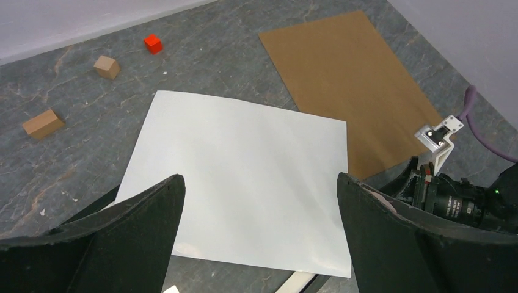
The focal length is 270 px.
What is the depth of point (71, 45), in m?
0.544
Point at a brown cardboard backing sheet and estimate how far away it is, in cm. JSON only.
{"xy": [349, 82], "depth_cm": 59.5}
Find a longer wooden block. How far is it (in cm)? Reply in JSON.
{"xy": [46, 123], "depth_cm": 44.8}
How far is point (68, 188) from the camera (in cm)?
43.4
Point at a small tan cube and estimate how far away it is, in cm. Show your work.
Location: (107, 67)
Endpoints: (101, 75), (112, 58)
Size in pixels = sqrt((112 - 101)^2 + (75 - 58)^2) = 20 px
Real size: about 3.9 cm
Depth = focal length * real size / size in pixels = 270 * 3.9 / 20 = 52.6 cm
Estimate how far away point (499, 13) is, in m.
0.572
